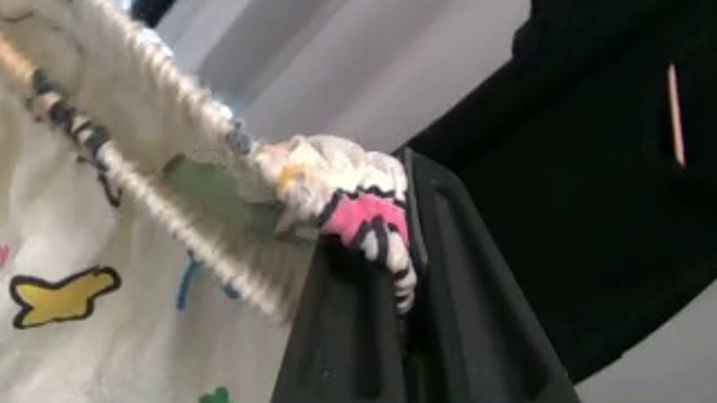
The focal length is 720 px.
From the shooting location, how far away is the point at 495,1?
1.078 metres

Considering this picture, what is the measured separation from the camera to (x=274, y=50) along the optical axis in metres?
1.374

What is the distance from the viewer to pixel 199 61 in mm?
1463

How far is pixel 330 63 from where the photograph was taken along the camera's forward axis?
1292mm

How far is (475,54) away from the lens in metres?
1.110

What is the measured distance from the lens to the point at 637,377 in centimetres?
107.3

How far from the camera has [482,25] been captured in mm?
1096
